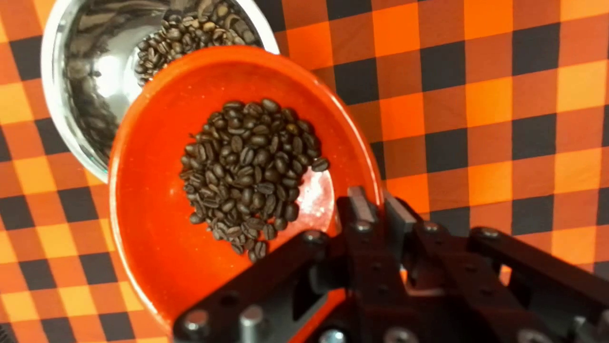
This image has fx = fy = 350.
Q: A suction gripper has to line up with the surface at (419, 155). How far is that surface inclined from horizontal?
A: 0°.
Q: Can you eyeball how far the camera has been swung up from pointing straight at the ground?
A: 16°.
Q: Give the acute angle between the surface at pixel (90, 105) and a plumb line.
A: 16°.
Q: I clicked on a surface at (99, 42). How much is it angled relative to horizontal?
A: 72°.
